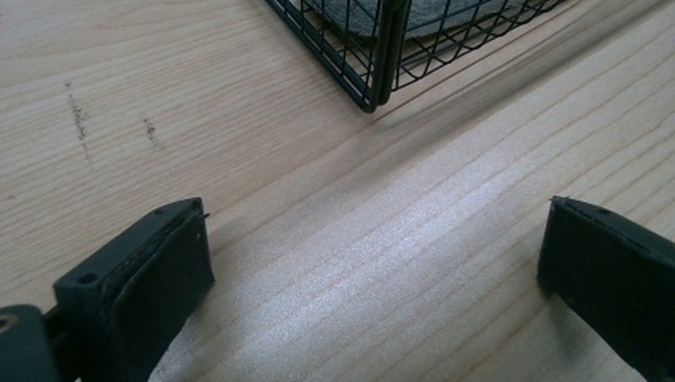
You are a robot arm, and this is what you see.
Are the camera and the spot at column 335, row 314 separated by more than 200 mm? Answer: no
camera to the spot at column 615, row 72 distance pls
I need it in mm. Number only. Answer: 130
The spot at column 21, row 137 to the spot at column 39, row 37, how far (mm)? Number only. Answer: 52
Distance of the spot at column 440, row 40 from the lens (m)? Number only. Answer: 0.133
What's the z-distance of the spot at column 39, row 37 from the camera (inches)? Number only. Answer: 5.5
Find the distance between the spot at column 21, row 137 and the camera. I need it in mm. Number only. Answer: 118
